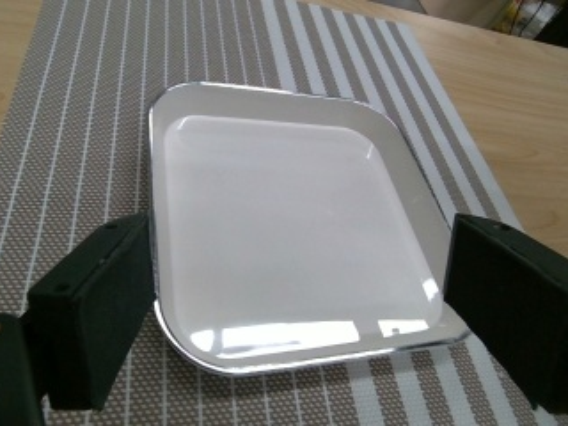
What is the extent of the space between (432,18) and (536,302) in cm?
41.2

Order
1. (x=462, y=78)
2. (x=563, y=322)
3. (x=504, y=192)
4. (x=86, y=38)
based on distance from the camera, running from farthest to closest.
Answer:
(x=462, y=78) > (x=504, y=192) > (x=86, y=38) > (x=563, y=322)

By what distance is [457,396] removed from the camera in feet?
0.57

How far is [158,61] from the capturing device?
234 millimetres

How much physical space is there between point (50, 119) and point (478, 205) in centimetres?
25.6

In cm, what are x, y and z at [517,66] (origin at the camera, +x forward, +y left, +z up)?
(40.2, -23.8, 15.0)

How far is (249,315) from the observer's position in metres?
0.16

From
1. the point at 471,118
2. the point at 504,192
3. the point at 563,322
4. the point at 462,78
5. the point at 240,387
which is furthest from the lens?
the point at 462,78

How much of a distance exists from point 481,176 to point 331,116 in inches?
4.61

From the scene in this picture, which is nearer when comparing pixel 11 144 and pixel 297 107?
pixel 11 144

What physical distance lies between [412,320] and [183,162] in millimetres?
138

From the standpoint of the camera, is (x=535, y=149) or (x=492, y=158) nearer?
(x=492, y=158)

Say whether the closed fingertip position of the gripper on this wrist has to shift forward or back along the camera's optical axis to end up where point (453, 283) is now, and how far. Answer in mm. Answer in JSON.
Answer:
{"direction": "back", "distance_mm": 18}

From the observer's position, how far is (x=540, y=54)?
1.450 feet

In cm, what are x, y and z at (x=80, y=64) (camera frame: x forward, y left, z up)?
(21.2, 11.5, 8.4)

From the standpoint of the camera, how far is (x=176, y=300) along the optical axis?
15.7 centimetres

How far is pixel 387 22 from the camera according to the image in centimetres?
36.6

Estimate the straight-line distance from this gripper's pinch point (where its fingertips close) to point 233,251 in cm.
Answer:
7.1

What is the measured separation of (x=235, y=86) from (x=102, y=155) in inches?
3.25

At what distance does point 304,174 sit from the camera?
21.9 centimetres

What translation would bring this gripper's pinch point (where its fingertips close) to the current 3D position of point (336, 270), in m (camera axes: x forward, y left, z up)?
(0.077, -0.021, -0.021)

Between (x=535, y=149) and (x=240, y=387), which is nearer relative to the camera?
(x=240, y=387)

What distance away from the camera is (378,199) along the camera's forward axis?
228mm

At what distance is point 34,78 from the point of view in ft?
0.64

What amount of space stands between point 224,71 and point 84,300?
0.21 m

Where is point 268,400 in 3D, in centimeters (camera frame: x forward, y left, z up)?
(14.8, 0.6, -7.2)

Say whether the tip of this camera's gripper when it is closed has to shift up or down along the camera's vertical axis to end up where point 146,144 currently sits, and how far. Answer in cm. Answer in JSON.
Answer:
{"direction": "up", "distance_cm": 3.9}
